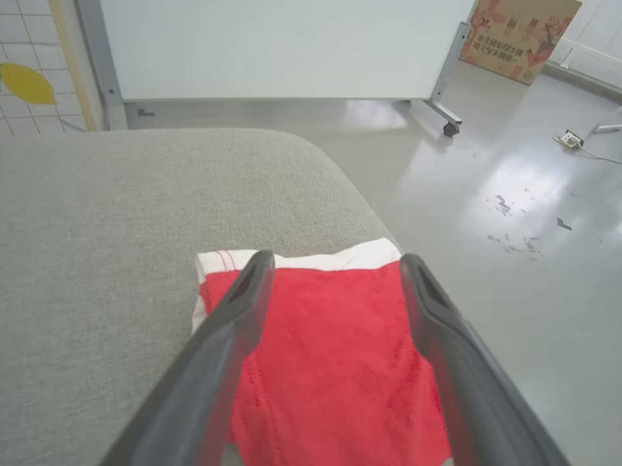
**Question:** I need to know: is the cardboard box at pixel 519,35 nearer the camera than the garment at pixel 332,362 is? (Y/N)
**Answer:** N.

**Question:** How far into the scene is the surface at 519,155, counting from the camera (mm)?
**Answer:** 1245 mm.

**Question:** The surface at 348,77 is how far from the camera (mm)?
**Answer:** 1061 mm.

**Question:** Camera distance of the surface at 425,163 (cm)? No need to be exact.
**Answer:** 110 cm.

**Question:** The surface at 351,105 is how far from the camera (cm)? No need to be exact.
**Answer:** 128 cm.

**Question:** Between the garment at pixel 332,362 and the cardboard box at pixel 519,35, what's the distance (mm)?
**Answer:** 2269 mm.

